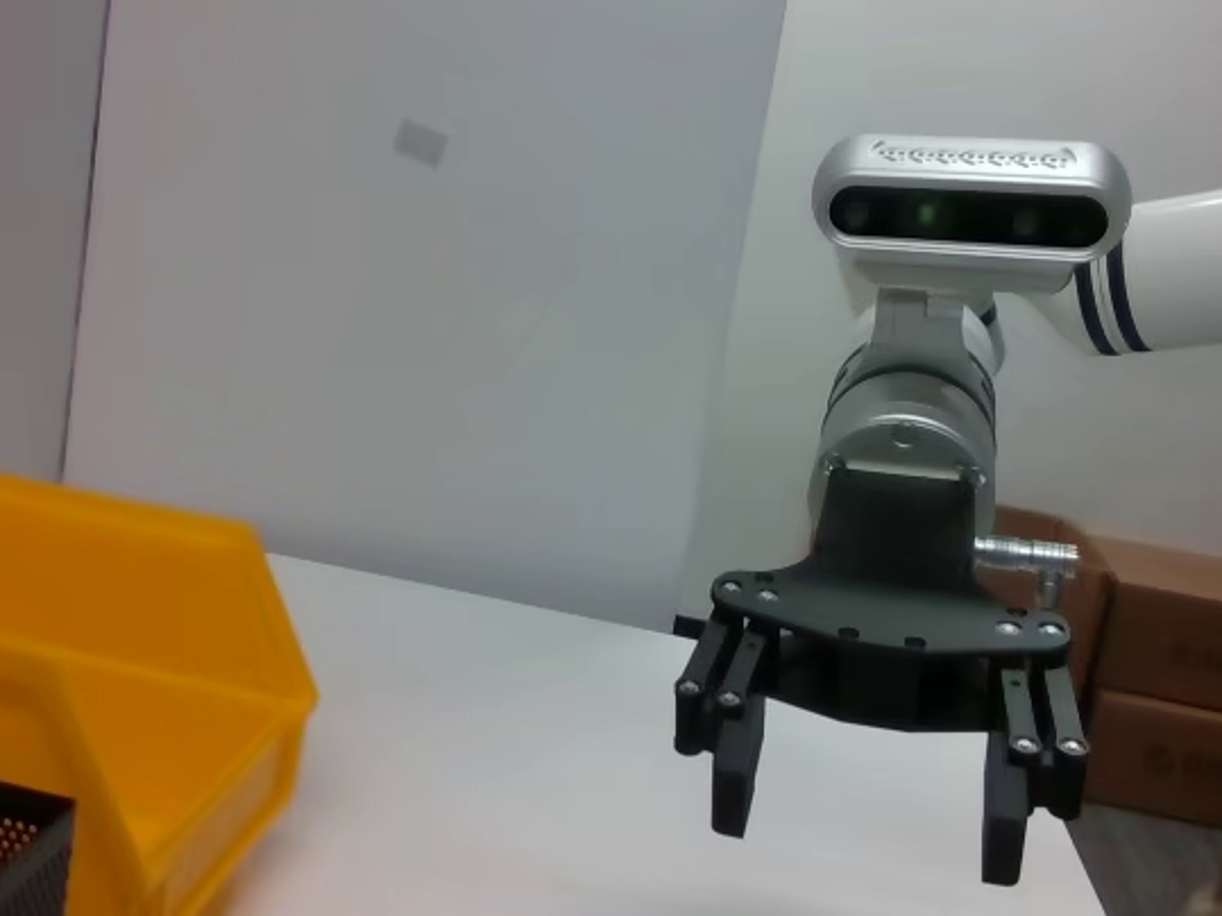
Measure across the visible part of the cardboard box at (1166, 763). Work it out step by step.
True size: about 20.5 cm
Edge pixels: (1157, 812), (1178, 705)
Apparent size = sqrt((1178 - 1157)^2 + (812 - 705)^2) = 109 px
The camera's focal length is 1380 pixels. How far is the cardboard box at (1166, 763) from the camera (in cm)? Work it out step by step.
Depth = focal length * true size / apparent size = 1380 * 20.5 / 109 = 259.5 cm
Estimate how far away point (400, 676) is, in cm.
69.4
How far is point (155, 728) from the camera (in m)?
0.516
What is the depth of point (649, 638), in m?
0.803
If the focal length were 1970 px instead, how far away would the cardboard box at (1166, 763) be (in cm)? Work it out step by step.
Depth = focal length * true size / apparent size = 1970 * 20.5 / 109 = 370.5 cm
